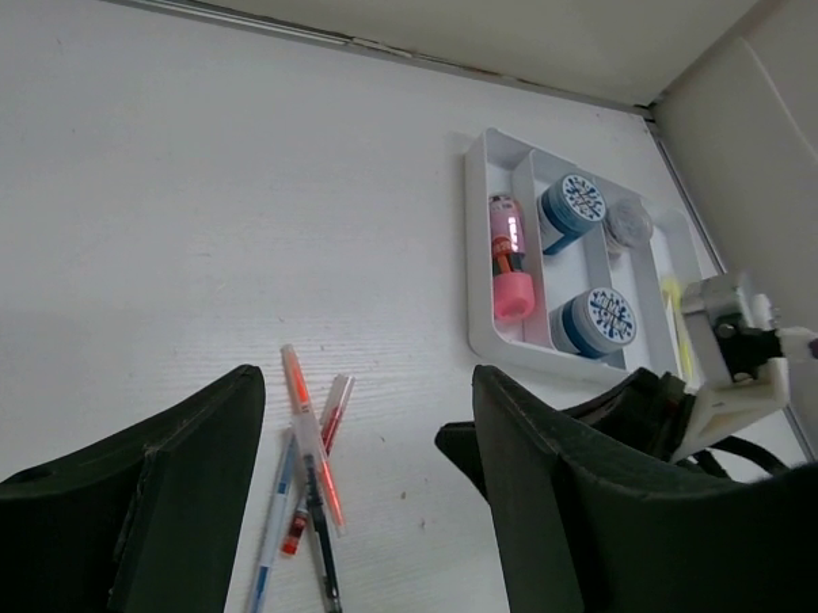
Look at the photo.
To nudge the blue pen seen at (285, 468) with the gripper, which way should the gripper head, left or right, from the camera's view?
A. right
B. left
B
Is less or more of the blue pen seen at (285, 468) found on the photo's left half than on its right half?
A. less
B. more
B
